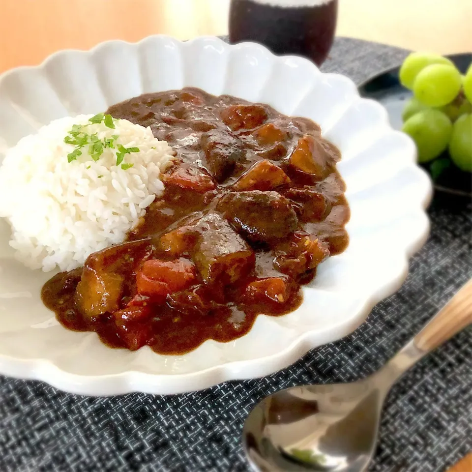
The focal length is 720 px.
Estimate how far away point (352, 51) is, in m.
0.553
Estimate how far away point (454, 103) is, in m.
0.419
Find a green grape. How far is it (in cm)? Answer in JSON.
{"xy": [418, 66], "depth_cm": 43.2}
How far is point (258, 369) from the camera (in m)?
0.304
